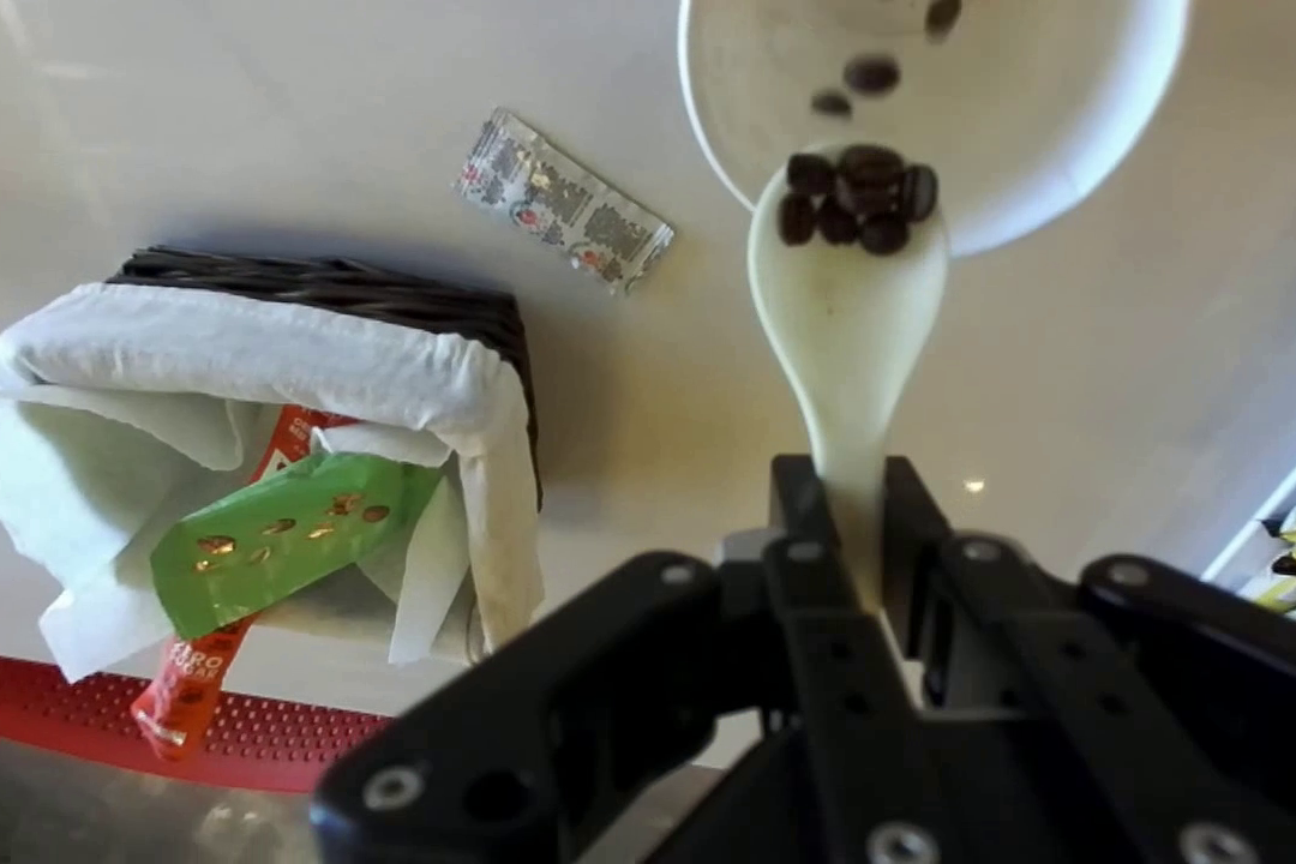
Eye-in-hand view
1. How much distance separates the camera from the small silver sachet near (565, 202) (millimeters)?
Roughly 314 mm.
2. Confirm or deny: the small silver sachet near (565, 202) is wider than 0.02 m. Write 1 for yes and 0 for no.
1
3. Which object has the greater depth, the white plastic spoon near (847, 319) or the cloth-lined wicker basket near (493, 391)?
The cloth-lined wicker basket, I'd say.
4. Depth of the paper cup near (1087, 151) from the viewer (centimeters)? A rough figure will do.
17 cm.
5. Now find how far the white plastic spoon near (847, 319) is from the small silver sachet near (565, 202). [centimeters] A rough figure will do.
Looks like 18 cm.
